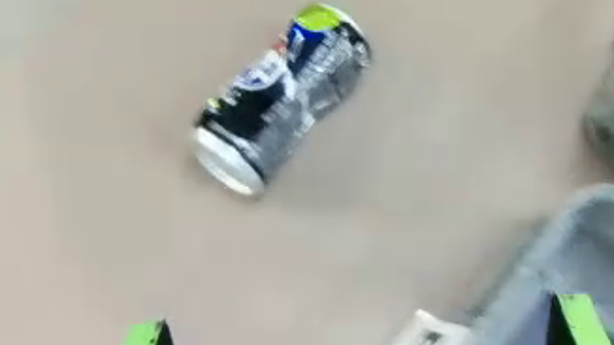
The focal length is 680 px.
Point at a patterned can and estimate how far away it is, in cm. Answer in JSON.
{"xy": [249, 127], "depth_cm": 35.6}
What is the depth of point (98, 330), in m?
0.366
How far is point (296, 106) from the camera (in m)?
0.370
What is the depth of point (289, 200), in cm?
39.3
